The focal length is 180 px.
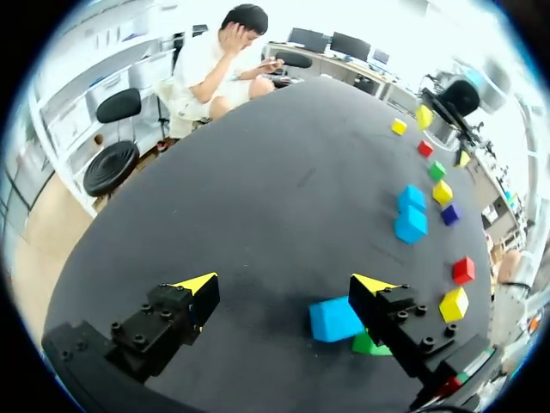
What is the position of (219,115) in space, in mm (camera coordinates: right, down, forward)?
(-319, -473, 777)

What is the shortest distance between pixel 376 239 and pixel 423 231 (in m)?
0.062

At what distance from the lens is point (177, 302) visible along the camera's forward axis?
61 mm

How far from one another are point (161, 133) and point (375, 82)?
7.836 ft

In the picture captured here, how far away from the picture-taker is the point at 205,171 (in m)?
0.196

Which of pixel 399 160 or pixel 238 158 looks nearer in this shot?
pixel 238 158

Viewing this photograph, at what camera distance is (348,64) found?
62.32 inches

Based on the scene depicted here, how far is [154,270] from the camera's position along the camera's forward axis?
12.5 centimetres

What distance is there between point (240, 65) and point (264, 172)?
1.188 m

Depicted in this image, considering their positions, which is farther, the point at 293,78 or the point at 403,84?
the point at 403,84

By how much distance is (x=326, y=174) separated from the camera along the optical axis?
22.7 centimetres

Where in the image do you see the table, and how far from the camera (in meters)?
(259, 172), 0.208 meters

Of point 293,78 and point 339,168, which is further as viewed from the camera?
point 293,78

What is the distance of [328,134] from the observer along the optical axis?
28.7cm

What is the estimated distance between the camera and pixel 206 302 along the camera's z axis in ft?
0.280

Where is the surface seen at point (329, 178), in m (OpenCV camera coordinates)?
(0.059, -0.041, 0.223)

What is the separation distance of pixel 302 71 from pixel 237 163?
2961mm

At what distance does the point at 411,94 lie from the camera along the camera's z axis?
1.533 meters
